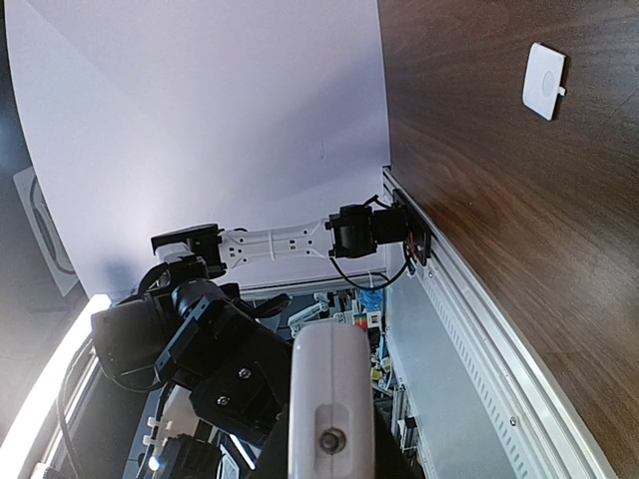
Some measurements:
Query: How far away from the viewer does the point at <78, 104> sit?
A: 634 mm
B: 300 mm
Result: A
Query: How long would a straight line from the point at <616, 218> to the point at <142, 76> be?
A: 253 mm
B: 1500 mm
C: 457 mm
D: 828 mm
Result: D
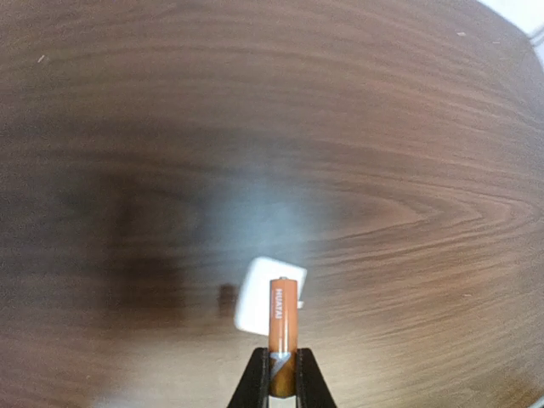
Query: How far away from the viewer does the point at <168, 158> sit?
A: 191 mm
B: 267 mm
C: 375 mm
D: 525 mm
Result: A
Query: How long would a straight line from the point at <374, 330> to the point at <454, 184> be?
A: 528 mm
B: 163 mm
C: 951 mm
D: 293 mm
Result: B
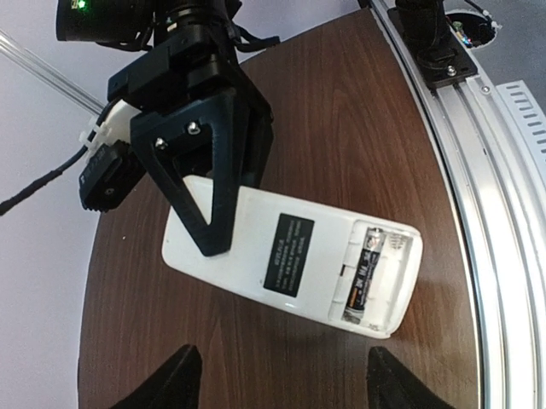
Query: How far away from the viewer does the point at <158, 270> sit?
A: 800 mm
B: 414 mm
C: 215 mm
Result: B
Query: How long would a straight line from the point at <119, 100> to the point at <304, 308> be?
A: 71 mm
B: 108 mm
C: 164 mm
Result: C
